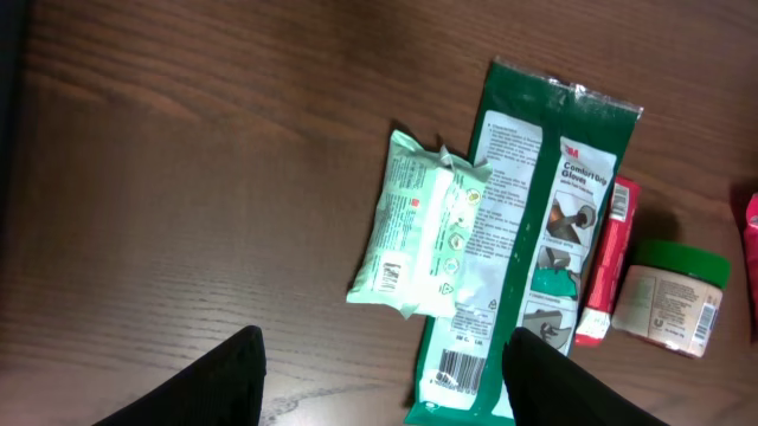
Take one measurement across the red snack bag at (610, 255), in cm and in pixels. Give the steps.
Real size ≈ 15.4 cm
Edges: (588, 346), (629, 182)
Size in pixels = √((629 − 588)² + (346 − 182)²) = 169 px
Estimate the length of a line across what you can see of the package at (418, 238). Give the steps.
Real size ≈ 12.6 cm
Edges: (399, 310), (443, 148)
Size in pixels = √((443 − 399)² + (310 − 148)²) = 168 px
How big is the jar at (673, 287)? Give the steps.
Real size ≈ 8.0 cm
Edges: (655, 342), (687, 247)
Size in pixels = √((687 − 655)² + (342 − 247)²) = 100 px
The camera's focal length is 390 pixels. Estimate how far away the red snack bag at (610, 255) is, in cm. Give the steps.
Distance from the camera = focal length × real size ÷ size in pixels = 390 × 15.4 ÷ 169 = 35.5 cm
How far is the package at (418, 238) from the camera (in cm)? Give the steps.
Distance from the camera = focal length × real size ÷ size in pixels = 390 × 12.6 ÷ 168 = 29.2 cm
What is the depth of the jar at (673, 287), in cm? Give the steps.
Distance from the camera = focal length × real size ÷ size in pixels = 390 × 8.0 ÷ 100 = 31.2 cm
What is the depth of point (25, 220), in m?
0.25
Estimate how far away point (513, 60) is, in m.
0.33
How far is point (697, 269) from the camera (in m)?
0.30
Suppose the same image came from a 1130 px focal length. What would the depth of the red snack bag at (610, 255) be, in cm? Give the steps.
Distance from the camera = focal length × real size ÷ size in pixels = 1130 × 15.4 ÷ 169 = 103.0 cm
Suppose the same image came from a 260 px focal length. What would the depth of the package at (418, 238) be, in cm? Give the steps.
Distance from the camera = focal length × real size ÷ size in pixels = 260 × 12.6 ÷ 168 = 19.5 cm
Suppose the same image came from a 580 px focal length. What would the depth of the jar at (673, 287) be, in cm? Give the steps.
Distance from the camera = focal length × real size ÷ size in pixels = 580 × 8.0 ÷ 100 = 46.4 cm
